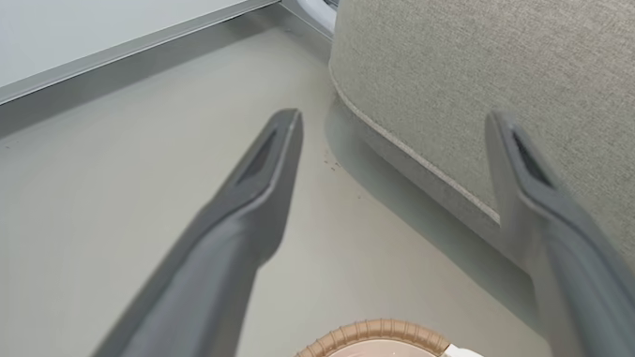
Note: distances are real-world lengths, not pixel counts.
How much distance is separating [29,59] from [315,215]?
35.9 centimetres

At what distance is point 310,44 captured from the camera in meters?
0.747

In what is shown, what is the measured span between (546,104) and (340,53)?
0.220 metres

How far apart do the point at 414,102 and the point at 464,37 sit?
8.4 cm

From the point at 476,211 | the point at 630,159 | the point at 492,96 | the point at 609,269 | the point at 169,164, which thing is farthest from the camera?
the point at 169,164

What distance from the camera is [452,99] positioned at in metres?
0.365

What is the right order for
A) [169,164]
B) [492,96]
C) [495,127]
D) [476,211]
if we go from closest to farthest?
[495,127] < [492,96] < [476,211] < [169,164]

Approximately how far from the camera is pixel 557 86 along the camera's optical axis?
29.4 cm

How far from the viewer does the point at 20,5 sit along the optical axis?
48.0 centimetres

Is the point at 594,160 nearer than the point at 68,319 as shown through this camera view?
Yes

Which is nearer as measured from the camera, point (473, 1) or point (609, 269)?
point (609, 269)

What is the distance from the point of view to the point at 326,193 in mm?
564

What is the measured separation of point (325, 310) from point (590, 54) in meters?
0.340

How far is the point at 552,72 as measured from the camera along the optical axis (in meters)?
0.292

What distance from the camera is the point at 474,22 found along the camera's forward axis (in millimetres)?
321

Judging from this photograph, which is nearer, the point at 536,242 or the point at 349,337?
the point at 536,242

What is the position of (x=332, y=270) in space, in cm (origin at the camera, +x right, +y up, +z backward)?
(1.8, -9.8, -50.2)

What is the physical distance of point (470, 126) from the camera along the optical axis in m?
0.364

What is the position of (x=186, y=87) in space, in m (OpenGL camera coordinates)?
(-0.182, 0.129, -0.658)

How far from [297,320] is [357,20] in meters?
0.299

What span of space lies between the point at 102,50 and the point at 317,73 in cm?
29.0

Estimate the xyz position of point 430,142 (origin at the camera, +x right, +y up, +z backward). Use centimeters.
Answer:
(10.5, 3.3, -41.1)

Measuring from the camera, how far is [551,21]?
0.284m
